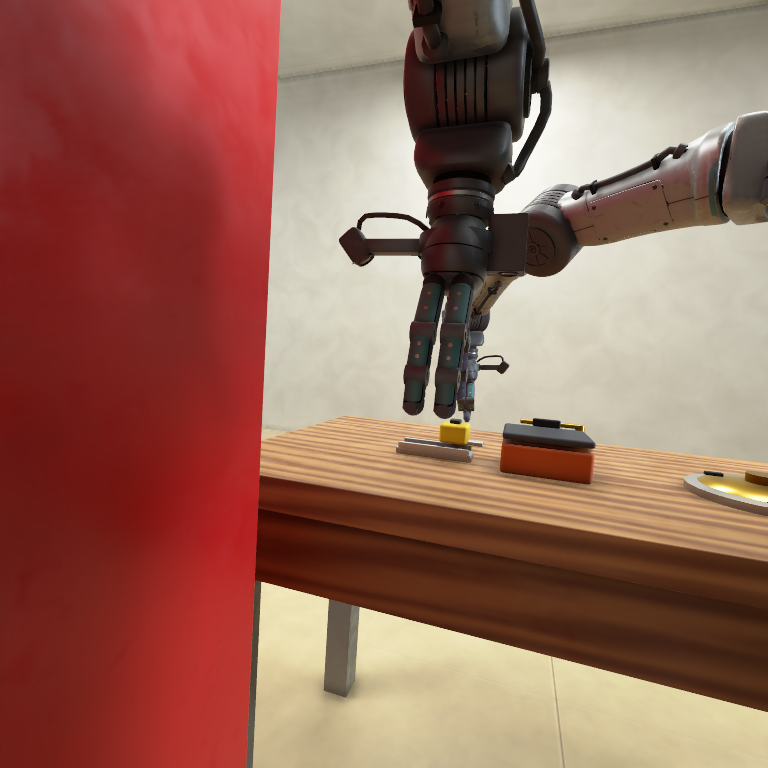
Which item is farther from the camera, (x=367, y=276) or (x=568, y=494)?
(x=367, y=276)

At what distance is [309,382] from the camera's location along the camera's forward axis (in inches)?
189.38

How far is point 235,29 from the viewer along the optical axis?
29.0 centimetres

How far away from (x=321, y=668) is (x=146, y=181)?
143.3cm

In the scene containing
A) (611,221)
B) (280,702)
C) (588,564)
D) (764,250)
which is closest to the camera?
(611,221)

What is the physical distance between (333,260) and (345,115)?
1540 mm

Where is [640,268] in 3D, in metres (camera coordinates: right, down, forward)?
(2.294, -1.033, 3.761)

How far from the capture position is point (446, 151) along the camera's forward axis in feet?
0.718

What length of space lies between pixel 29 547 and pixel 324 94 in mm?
5490

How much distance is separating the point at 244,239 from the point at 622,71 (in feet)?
15.979

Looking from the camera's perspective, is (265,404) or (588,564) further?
(265,404)

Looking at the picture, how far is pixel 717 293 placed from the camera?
359.5 cm

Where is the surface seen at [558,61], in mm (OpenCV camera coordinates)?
(1613, -2980, 3885)

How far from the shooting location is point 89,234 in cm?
20.6

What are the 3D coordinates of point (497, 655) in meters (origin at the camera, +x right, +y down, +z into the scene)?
(0.374, 0.895, 1.386)

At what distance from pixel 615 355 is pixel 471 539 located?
154.58 inches

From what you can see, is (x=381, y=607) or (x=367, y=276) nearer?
(x=381, y=607)

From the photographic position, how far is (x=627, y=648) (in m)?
0.484

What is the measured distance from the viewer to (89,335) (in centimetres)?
21.0

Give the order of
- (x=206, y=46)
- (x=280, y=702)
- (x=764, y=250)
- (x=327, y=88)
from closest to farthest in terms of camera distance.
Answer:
1. (x=206, y=46)
2. (x=280, y=702)
3. (x=764, y=250)
4. (x=327, y=88)

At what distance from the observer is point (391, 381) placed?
4.513 meters

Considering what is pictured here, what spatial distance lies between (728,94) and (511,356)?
108.74 inches

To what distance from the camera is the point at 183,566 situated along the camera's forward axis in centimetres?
28.5
